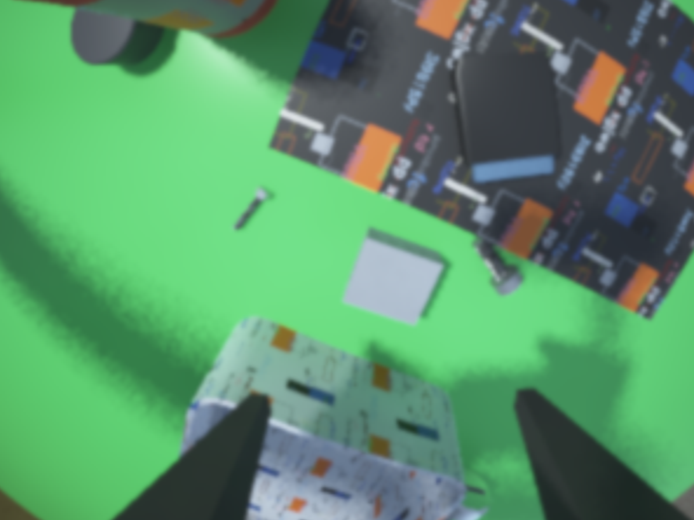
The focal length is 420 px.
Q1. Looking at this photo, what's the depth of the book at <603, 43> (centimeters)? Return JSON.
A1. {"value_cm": 12.5}

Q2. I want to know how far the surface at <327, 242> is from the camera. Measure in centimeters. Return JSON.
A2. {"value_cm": 19.2}

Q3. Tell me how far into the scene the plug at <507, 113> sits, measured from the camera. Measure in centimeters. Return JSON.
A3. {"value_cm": 13.3}

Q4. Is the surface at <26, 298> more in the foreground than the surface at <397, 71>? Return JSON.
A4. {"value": false}

